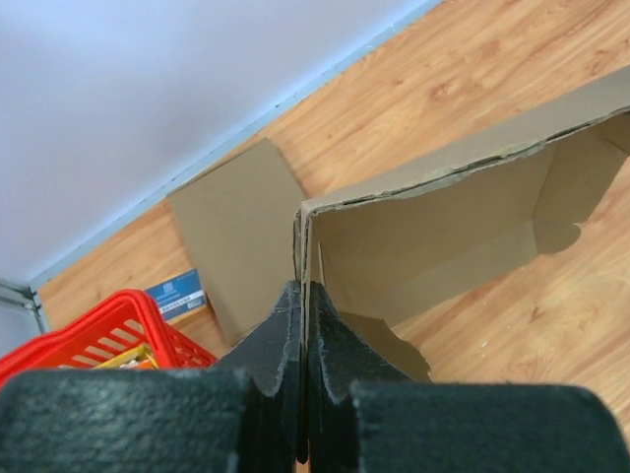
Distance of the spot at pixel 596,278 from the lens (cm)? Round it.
54 cm.

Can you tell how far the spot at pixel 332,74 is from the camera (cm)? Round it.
77 cm.

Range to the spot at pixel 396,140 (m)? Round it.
0.68 m.

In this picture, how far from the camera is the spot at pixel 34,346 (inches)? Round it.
15 in.

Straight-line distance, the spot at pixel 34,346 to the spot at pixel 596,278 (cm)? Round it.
64 cm.

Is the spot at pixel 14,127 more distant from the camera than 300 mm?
Yes.

